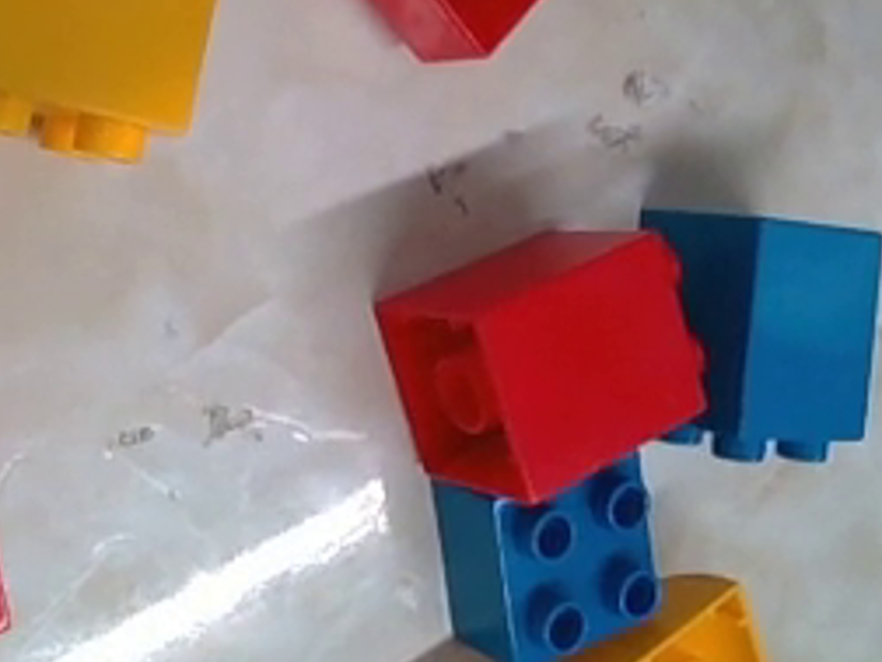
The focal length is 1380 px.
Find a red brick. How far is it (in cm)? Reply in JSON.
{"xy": [540, 355], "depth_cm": 21.2}
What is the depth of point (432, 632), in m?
0.242
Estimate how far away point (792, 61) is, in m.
0.281
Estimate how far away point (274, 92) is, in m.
0.223
